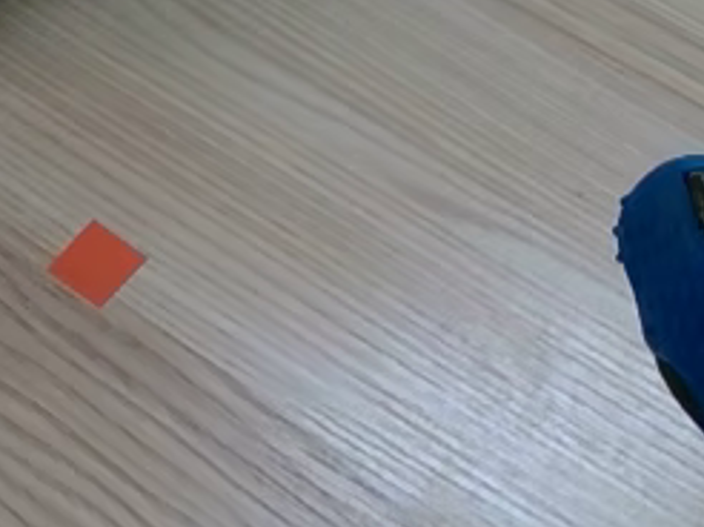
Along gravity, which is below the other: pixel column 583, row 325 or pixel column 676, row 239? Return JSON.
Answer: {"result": "pixel column 583, row 325"}
